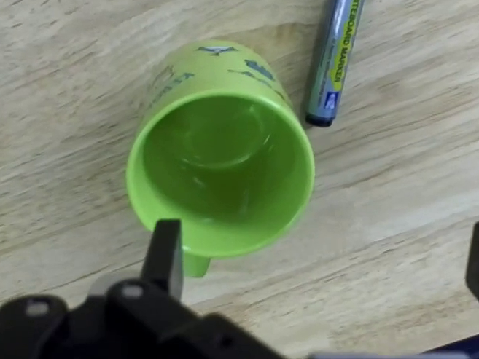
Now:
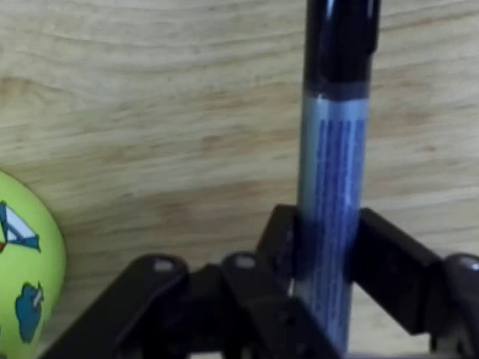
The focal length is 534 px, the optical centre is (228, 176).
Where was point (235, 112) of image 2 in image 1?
[423, 12]
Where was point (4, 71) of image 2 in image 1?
[280, 21]
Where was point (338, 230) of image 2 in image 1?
moved
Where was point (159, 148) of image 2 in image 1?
[376, 47]
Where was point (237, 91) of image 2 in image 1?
out of view
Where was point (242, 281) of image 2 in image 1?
on the gripper
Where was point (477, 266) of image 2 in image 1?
on the gripper
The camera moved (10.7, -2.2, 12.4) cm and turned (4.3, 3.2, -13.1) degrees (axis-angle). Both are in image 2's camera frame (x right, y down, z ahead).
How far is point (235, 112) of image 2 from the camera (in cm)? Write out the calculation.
In image 1: (423, 12)
Lens distortion: small
Corrected for the turn = (423, 12) rotated by (-4.3, -3.2, 13.1) degrees = (413, 100)
Parallax in x = 413 - 235 = 178 px
Pixels from centre = 413 - 228 = 185 px
Depth = (focal length * move right - pixels from centre * move ahead) / parallax = (534 * 10.7 - 185 * 12.4) / 178 = (5713.8 - 2294) / 178 = 3419.8 / 178 = 19.2 cm
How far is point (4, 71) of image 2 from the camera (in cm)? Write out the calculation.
In image 1: (280, 21)
Lens distortion: small
Corrected for the turn = (280, 21) rotated by (-4.3, -3.2, 13.1) degrees = (278, 76)
Parallax in x = 278 - 4 = 274 px
Pixels from centre = 278 - 228 = 50 px
Depth = (focal length * move right - pixels from centre * move ahead) / parallax = (534 * 10.7 - 50 * 12.4) / 274 = (5713.8 - 620) / 274 = 5093.8 / 274 = 18.6 cm
